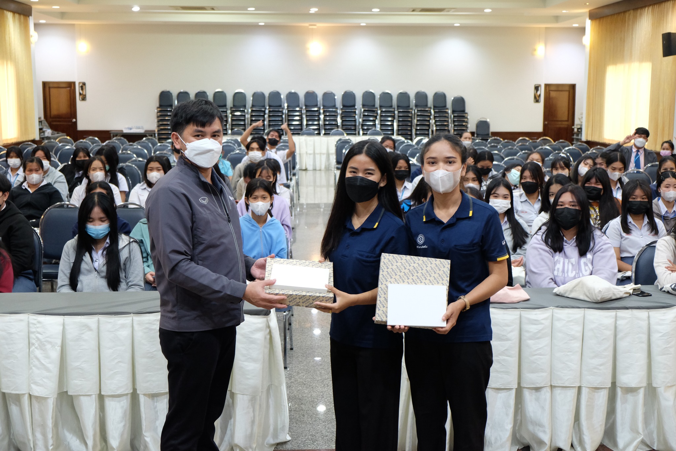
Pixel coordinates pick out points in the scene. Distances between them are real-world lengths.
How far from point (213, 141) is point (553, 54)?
21.0 metres

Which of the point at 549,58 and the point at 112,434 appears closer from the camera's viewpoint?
the point at 112,434

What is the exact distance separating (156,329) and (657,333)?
2.35 m

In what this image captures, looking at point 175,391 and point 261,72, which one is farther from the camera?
point 261,72

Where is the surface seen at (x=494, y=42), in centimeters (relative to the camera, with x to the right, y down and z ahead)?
(531, -620, 2055)

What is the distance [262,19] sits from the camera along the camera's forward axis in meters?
18.9

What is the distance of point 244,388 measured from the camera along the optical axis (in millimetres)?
2805

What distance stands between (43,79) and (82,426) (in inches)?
805

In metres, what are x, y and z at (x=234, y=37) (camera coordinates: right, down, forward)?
(-3.43, -6.24, 20.22)

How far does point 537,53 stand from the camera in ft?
67.8

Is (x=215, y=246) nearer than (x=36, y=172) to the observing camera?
Yes

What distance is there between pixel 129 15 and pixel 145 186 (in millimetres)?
14543

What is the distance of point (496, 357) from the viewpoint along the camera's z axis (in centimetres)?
282

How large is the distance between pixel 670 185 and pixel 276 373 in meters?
3.76

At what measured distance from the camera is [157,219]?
199cm

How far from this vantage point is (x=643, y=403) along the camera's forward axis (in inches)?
115

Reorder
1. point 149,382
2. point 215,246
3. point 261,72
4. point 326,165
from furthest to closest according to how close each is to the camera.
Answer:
point 261,72 → point 326,165 → point 149,382 → point 215,246

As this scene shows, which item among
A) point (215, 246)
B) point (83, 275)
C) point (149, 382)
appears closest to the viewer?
point (215, 246)

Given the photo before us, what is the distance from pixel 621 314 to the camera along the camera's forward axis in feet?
9.39

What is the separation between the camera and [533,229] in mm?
4766

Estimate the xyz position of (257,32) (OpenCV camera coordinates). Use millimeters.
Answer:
(-2683, -6435, 20281)

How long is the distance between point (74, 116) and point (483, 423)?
21.1 metres

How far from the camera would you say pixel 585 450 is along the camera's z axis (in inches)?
116
